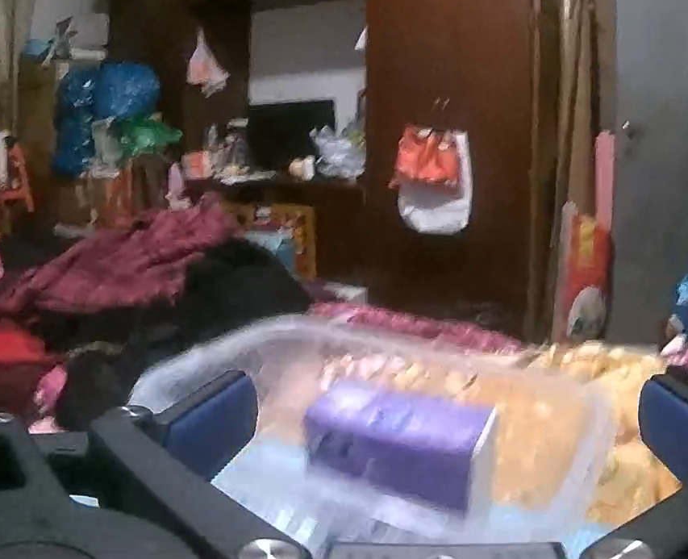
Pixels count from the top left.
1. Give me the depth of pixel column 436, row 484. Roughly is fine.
about 37cm
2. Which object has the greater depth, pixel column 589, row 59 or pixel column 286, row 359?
pixel column 589, row 59
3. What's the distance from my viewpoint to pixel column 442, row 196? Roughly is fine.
about 260cm
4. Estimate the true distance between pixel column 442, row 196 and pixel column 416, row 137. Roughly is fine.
about 29cm
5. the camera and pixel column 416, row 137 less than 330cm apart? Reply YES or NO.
YES
